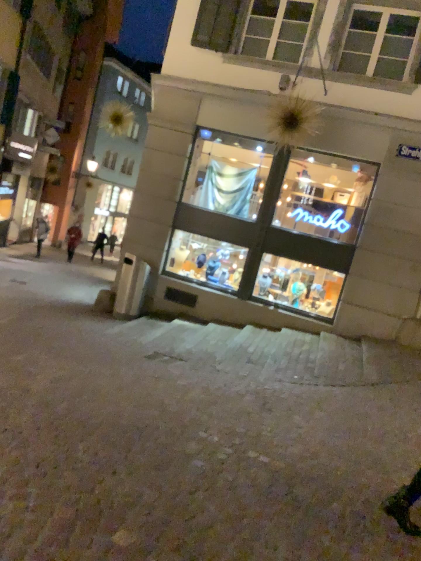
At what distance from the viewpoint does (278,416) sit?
4.18 meters

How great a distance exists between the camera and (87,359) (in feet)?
16.4

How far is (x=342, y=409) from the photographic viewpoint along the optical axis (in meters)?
4.62

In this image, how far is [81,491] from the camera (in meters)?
2.43

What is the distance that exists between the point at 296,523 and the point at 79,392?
7.13 feet

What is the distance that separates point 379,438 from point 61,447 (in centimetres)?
260

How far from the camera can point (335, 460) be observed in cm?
339

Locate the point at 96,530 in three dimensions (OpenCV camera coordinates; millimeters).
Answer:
(-515, 1163, 2139)

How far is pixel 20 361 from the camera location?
14.6ft

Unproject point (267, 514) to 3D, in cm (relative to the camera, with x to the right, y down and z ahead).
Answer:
(31, 128, 250)

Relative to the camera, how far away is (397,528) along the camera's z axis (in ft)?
8.38

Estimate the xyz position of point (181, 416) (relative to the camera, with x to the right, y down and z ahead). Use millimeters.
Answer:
(-225, 1149, 3807)

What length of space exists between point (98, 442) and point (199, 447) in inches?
27.0

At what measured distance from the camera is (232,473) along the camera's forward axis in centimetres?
292

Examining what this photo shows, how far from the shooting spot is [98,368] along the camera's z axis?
477 centimetres
